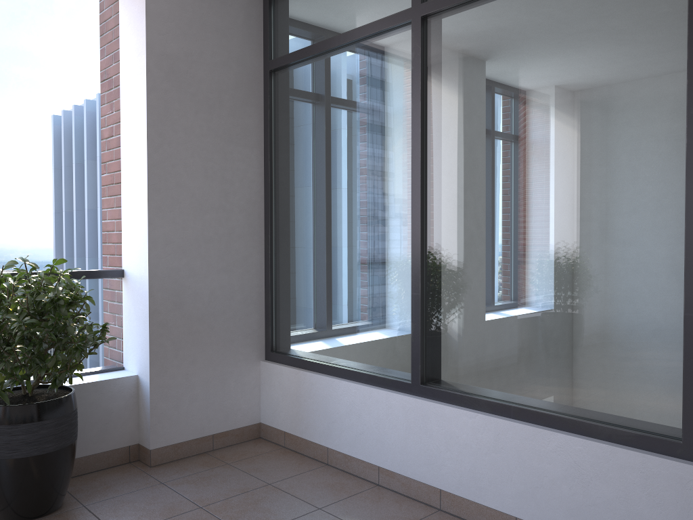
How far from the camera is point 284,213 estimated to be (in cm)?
375

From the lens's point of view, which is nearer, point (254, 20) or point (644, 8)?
point (644, 8)

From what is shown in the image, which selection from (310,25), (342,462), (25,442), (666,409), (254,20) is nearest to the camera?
(666,409)

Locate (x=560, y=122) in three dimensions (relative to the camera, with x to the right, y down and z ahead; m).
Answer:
(0.86, -0.56, 2.42)

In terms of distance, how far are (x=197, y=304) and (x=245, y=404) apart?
28.9 inches

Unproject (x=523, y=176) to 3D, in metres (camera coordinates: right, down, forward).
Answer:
(0.75, -0.35, 2.54)

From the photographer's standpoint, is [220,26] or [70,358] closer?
[70,358]

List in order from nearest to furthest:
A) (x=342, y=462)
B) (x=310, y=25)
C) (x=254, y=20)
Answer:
(x=342, y=462), (x=310, y=25), (x=254, y=20)

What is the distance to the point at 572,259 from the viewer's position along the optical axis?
2392 mm

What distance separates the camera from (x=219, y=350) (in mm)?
3660

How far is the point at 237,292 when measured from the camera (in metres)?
3.74

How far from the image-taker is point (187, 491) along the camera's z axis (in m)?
3.04

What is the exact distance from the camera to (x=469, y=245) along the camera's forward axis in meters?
2.75

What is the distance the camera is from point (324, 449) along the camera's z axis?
3424mm

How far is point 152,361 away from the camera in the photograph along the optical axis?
3.36 meters

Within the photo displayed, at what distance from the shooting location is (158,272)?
3.38m

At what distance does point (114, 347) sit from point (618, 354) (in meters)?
2.74

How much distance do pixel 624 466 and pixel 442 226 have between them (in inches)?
49.7

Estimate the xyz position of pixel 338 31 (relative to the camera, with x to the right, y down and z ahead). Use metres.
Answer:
(-0.04, -1.28, 3.36)

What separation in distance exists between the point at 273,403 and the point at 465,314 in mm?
1557

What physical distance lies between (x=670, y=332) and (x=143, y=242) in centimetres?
263

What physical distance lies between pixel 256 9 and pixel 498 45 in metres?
1.82

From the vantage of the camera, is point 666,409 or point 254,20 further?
point 254,20
